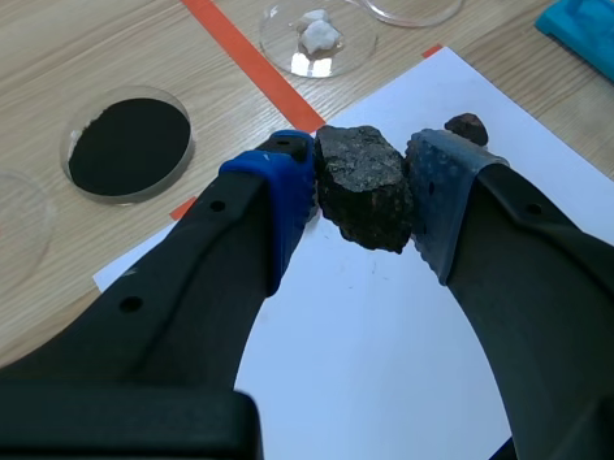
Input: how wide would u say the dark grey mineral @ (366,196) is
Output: Around 23 millimeters, I'd say.
